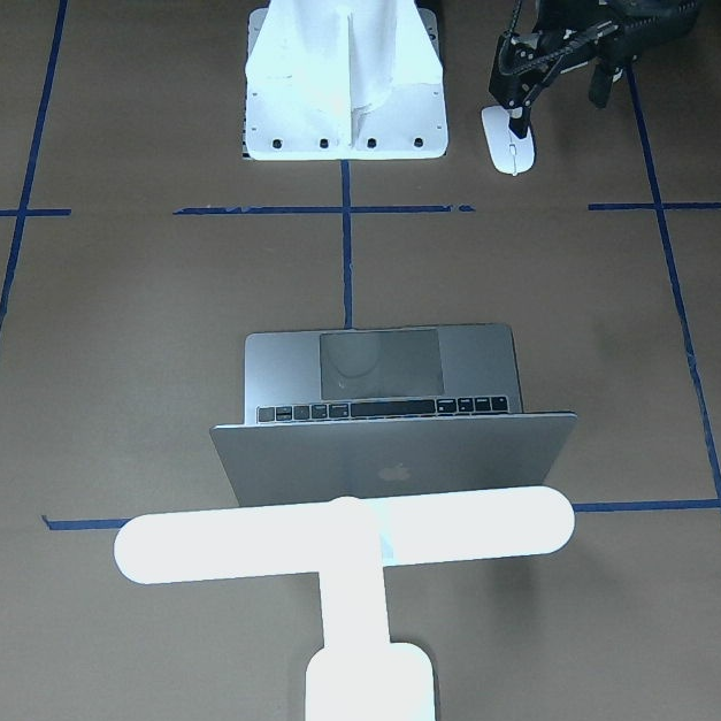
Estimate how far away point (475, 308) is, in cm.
94.8
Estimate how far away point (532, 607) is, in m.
0.807
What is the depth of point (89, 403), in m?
0.877
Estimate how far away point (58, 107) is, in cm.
104.6
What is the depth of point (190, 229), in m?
0.974
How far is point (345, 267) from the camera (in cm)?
96.3
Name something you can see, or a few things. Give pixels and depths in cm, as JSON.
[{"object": "grey laptop", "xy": [362, 412], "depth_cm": 87.7}, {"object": "blue tape line", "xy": [347, 259], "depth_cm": 96.5}]
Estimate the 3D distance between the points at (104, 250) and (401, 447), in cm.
50.9
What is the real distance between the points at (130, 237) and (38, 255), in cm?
10.9
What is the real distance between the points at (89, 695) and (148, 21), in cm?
90.1
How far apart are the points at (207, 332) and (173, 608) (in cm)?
31.7
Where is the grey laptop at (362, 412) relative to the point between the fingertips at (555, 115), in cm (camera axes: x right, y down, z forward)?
-19.2, 28.5, 11.0
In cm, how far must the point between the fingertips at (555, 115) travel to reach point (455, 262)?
24.4
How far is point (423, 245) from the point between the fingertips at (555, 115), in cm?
25.8
